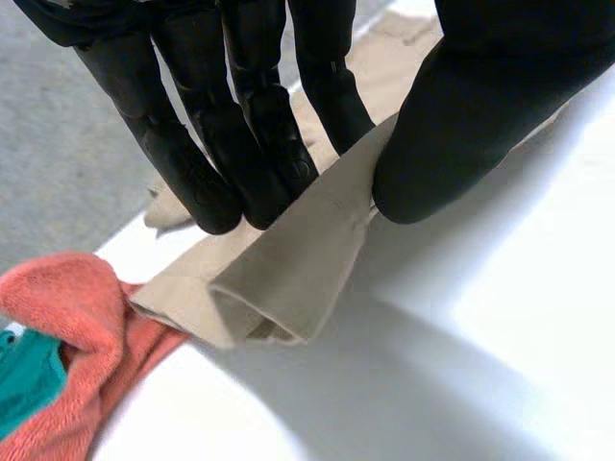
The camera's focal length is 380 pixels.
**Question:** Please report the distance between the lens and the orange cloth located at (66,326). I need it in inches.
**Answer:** Roughly 10.0in from the viewpoint.

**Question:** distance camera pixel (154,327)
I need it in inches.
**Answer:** Looks like 11.4in.

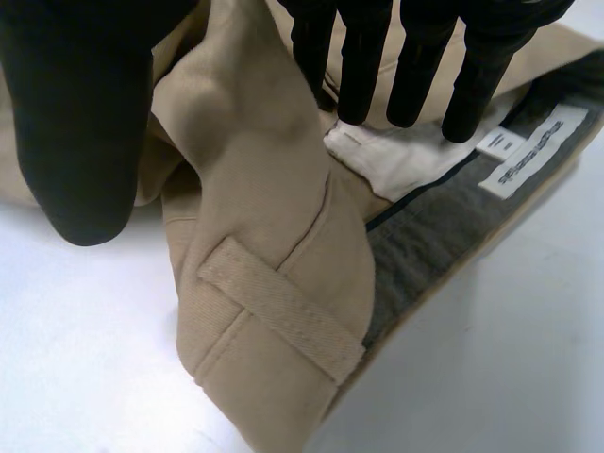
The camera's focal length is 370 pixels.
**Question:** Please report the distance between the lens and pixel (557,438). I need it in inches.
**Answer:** Roughly 6.4in from the viewpoint.

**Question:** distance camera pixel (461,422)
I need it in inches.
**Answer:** Looks like 6.5in.

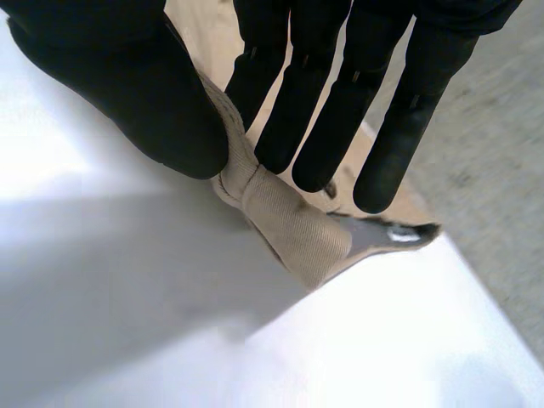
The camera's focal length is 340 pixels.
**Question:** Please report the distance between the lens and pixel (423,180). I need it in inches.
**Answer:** Roughly 22.7in from the viewpoint.

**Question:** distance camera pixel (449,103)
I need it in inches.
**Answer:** Looks like 21.3in.

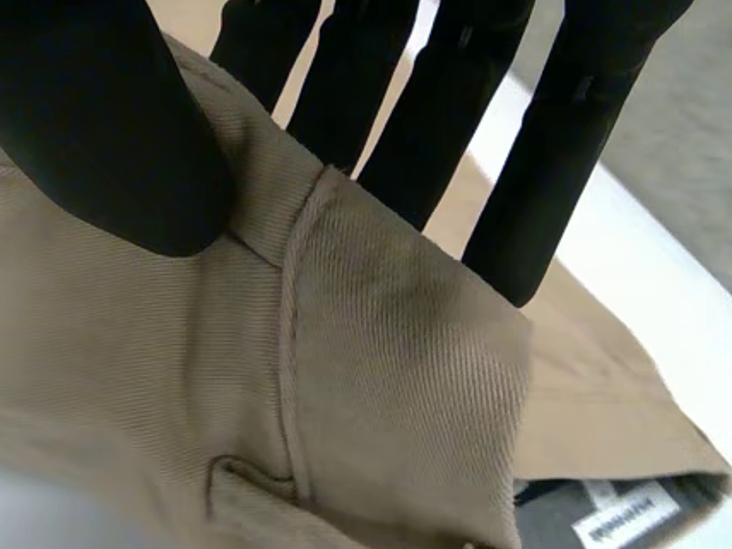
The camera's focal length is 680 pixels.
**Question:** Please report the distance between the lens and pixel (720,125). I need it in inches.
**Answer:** Roughly 25.2in from the viewpoint.

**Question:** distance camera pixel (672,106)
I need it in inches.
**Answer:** Looks like 25.9in.

